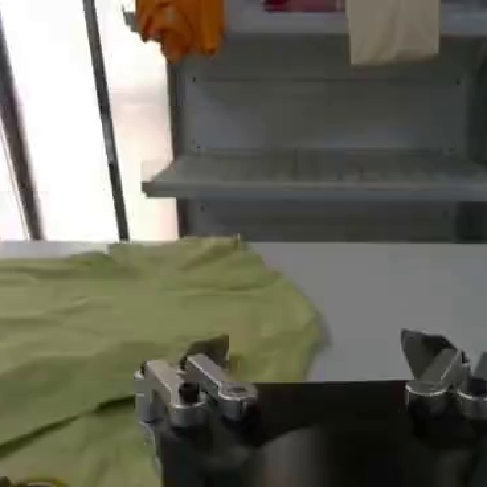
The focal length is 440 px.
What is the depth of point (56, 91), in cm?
156.1
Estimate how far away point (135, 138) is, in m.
1.599
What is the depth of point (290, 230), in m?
1.457
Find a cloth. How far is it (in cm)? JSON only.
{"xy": [392, 25], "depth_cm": 91.7}
